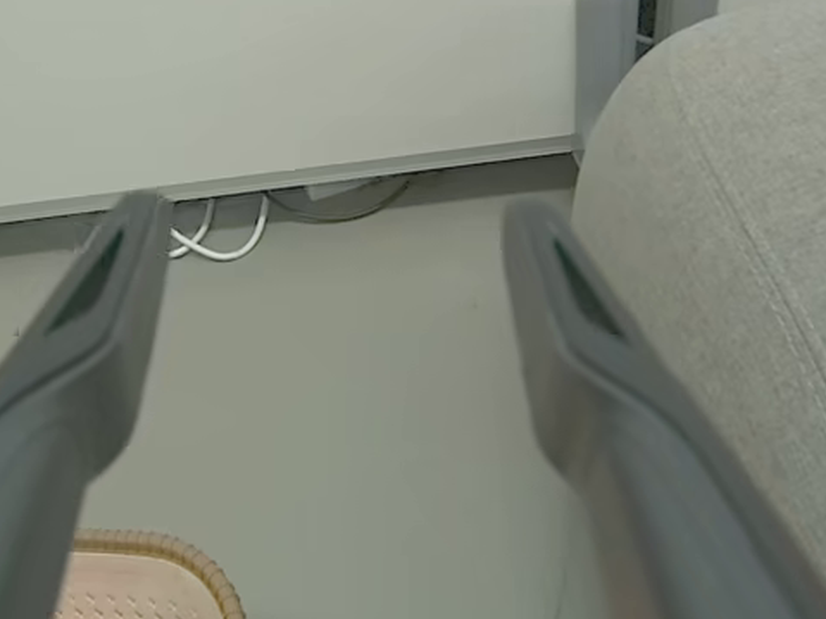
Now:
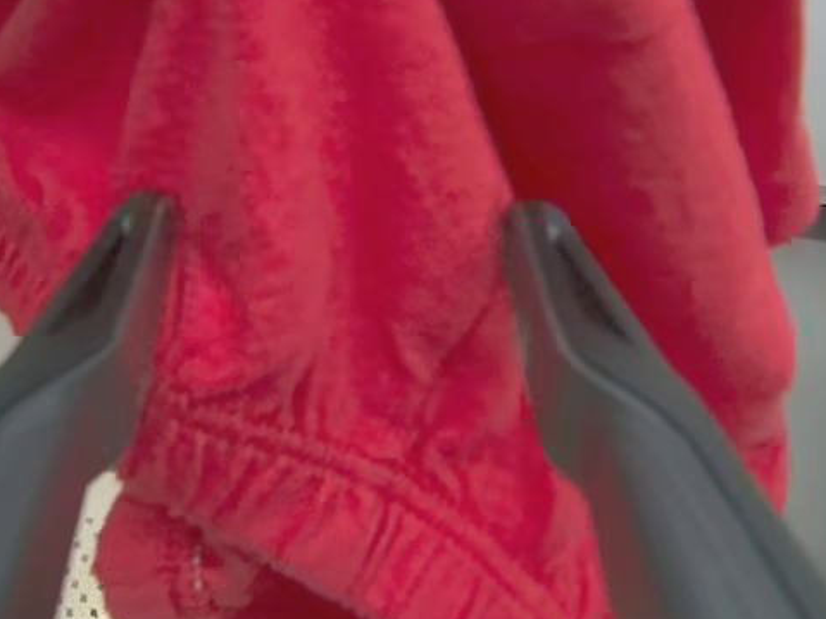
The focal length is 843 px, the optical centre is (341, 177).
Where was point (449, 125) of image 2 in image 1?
moved
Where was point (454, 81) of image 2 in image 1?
moved
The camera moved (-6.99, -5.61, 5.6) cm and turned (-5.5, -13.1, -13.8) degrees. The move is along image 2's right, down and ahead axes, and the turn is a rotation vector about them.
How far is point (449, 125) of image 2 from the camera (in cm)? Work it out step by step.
Match in image 1: it moved, so can't triangulate
Depth by eye ≈ 10.7 cm
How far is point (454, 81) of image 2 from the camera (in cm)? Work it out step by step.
Match in image 1: it moved, so can't triangulate
Depth by eye ≈ 10.7 cm
